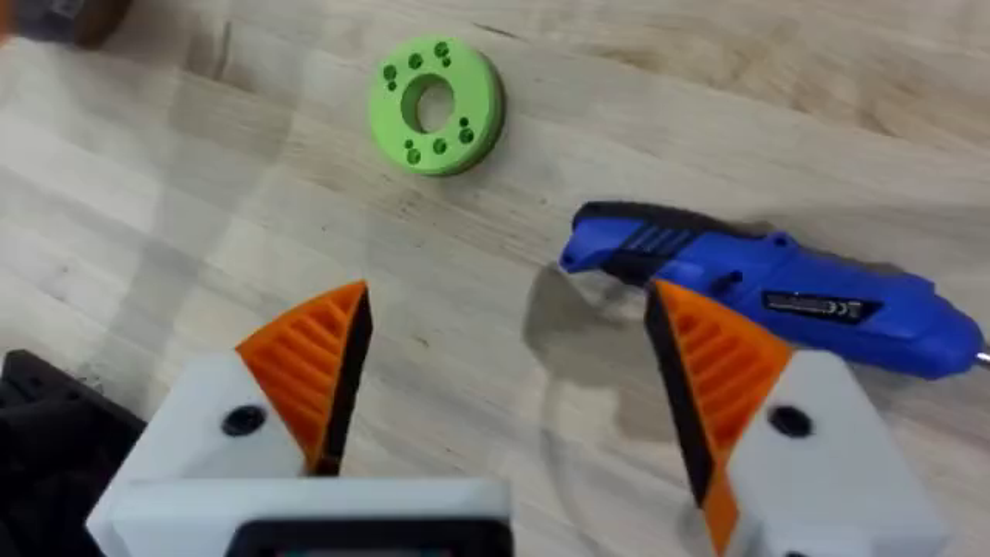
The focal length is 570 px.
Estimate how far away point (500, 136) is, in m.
0.367
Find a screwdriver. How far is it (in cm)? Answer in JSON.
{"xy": [868, 314], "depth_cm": 26.7}
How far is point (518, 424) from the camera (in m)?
0.370
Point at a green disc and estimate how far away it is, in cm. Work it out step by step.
Location: (430, 61)
Endpoints: (436, 37), (436, 174)
Apparent span = 174 - 37 = 137 px
Actual span ~ 8.5 cm
Depth = focal length * actual span / apparent span = 570 * 8.5 / 137 = 35.4 cm
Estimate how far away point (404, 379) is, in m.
0.396
